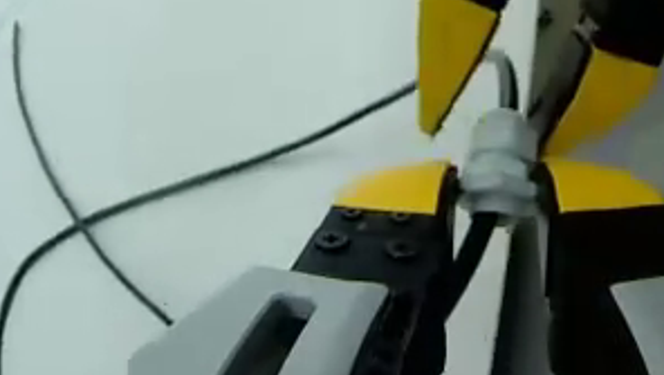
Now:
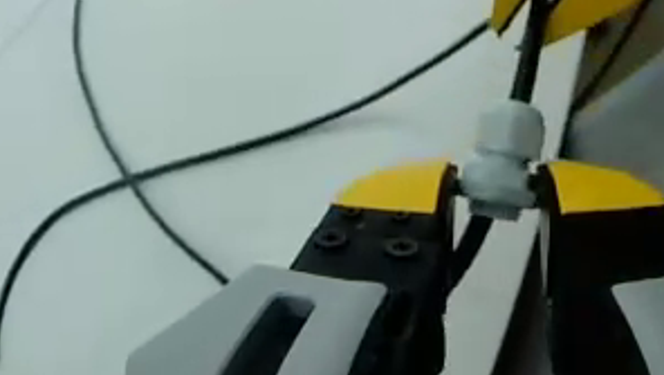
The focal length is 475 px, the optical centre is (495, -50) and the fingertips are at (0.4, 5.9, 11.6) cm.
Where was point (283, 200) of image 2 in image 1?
[233, 237]
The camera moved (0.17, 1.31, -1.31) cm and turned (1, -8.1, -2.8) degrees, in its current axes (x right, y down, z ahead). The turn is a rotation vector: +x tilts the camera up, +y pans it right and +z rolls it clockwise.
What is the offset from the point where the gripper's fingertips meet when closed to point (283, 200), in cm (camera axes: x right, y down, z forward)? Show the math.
In image 1: (233, 237)
Lens distortion: too large to triangulate
Depth ≈ 27.0 cm
Right of the camera ≈ -14.5 cm
Down from the camera ≈ 17.2 cm
From the fingertips = (right, down, depth) − fingertips = (-14.5, 17.2, 27.0) − (0.4, 5.9, 11.6) = (-14.9, 11.3, 15.4) cm
If I closed now, would that point be between the fingertips? no
